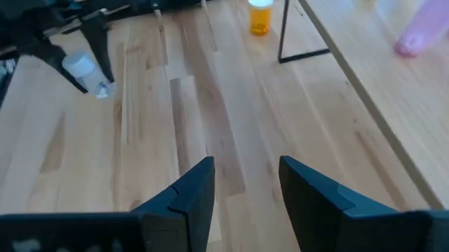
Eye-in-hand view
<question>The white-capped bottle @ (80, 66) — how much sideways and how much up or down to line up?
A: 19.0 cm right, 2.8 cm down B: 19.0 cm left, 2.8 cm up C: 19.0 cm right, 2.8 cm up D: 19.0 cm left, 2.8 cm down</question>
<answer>B: 19.0 cm left, 2.8 cm up</answer>
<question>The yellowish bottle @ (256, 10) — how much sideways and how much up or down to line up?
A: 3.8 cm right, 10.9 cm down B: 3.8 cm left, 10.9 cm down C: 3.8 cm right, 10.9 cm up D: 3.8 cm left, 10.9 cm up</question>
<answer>C: 3.8 cm right, 10.9 cm up</answer>
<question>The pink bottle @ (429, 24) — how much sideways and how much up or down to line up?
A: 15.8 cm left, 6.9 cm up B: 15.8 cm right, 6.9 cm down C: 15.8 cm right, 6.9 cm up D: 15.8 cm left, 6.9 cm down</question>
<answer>C: 15.8 cm right, 6.9 cm up</answer>
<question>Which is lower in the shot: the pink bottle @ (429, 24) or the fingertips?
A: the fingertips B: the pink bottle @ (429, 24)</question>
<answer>A: the fingertips</answer>
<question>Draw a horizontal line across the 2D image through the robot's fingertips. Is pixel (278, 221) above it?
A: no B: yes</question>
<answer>A: no</answer>
